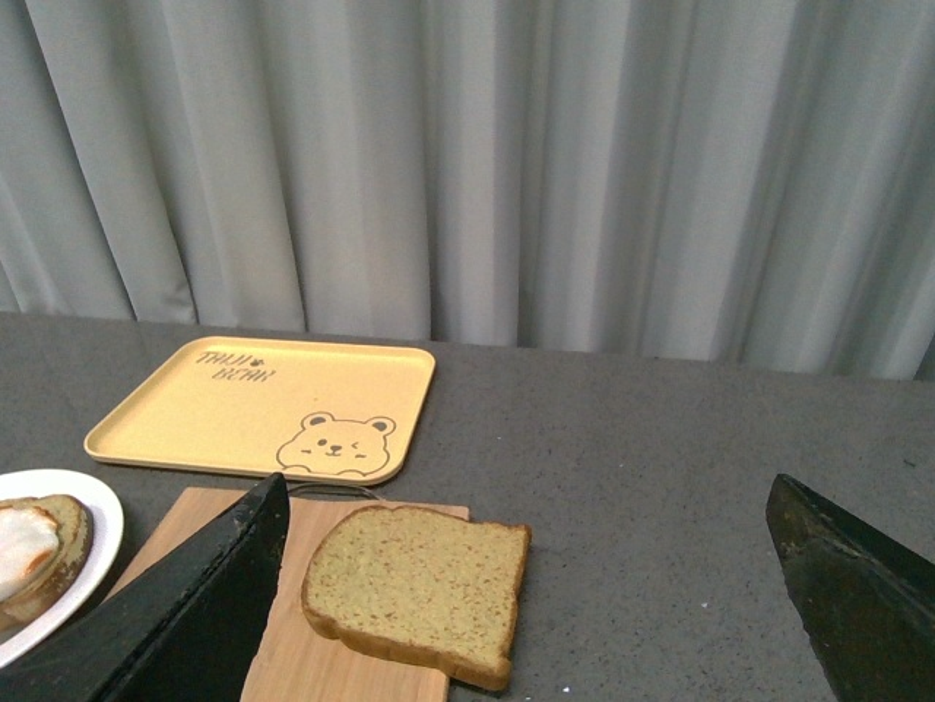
left/right + up/down from the gripper axis to the bamboo cutting board near (303, 666)
Reply in plain English.
That's 0.110 metres left and 0.270 metres down.

How far away does the bamboo cutting board near (303, 666) sit from the point where this was shot? Reply in plain English.
About 0.353 metres from the camera.

